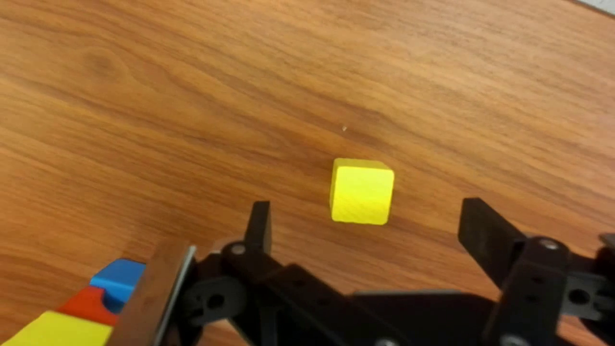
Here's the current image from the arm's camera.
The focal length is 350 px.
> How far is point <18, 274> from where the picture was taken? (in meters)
0.234 meters
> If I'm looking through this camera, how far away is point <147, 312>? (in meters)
0.086 meters
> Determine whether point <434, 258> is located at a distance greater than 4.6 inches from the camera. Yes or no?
yes
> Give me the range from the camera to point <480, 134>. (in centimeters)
20.3 centimeters
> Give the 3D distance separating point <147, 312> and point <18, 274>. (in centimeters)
21.4 centimeters
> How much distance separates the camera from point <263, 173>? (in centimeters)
21.3 centimeters
